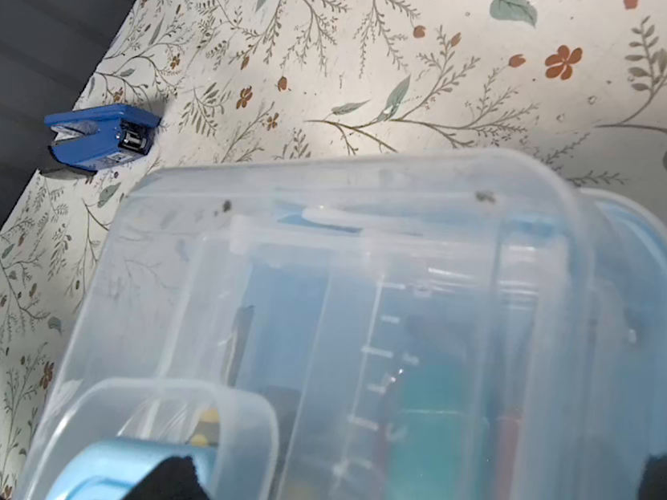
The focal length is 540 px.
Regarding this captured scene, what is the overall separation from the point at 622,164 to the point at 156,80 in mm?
417

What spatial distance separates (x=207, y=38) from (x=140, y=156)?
0.347 feet

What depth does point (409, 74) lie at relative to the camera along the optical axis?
282 mm

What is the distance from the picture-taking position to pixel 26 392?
1.564 feet

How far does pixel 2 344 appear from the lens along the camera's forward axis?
0.538 meters

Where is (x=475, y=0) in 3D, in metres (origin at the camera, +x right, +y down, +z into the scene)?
(0.074, -0.123, 0.263)

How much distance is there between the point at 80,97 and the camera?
0.611 meters

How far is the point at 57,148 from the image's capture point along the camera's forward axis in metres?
0.518

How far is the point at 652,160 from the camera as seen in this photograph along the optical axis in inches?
7.18

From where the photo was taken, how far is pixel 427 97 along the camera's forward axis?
0.882 feet

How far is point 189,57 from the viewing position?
0.465 meters

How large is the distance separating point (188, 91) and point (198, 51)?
3.5cm

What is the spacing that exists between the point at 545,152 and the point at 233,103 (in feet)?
0.821

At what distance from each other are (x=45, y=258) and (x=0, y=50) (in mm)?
225

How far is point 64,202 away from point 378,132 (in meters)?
0.370

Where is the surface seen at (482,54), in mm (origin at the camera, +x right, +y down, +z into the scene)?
(74, -91, 250)

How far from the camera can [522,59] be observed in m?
0.233

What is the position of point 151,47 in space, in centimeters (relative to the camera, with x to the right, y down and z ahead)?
(-16.7, -18.1, 52.5)
